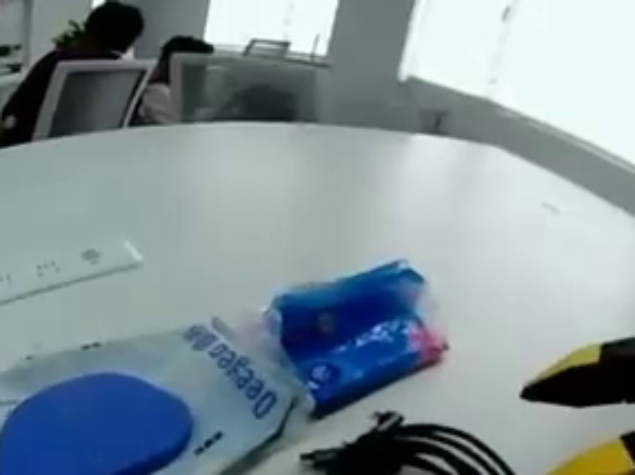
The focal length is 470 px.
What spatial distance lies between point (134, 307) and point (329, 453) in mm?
186

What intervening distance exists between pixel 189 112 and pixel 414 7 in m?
1.78

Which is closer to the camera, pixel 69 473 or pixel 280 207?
pixel 69 473

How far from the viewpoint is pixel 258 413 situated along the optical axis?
0.23 meters

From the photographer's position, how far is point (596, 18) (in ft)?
5.87

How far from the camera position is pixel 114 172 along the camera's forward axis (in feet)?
2.04

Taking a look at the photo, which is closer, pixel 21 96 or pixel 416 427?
pixel 416 427

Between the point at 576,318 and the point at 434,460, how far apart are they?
287mm

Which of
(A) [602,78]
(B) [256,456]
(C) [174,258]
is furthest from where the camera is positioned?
(A) [602,78]

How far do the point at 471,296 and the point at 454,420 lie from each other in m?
0.18

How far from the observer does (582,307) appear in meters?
0.46

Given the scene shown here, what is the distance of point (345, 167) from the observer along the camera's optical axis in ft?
2.49

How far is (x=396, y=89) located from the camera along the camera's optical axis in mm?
2794

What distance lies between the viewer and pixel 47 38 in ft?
14.72

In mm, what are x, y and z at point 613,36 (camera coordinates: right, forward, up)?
(1285, 1734, 1042)

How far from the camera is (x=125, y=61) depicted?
4.767ft

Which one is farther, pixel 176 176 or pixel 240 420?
pixel 176 176

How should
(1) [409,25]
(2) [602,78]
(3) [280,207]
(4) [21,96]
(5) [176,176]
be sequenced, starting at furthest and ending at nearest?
(1) [409,25] > (2) [602,78] > (4) [21,96] > (5) [176,176] > (3) [280,207]

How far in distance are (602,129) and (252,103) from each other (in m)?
1.52

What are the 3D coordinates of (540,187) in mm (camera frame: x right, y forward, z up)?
(507, 1015, 142)

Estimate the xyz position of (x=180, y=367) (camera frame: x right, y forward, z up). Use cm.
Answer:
(-8.1, 26.0, -7.2)

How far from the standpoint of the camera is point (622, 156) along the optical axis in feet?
5.87

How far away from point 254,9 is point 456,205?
12.226 ft
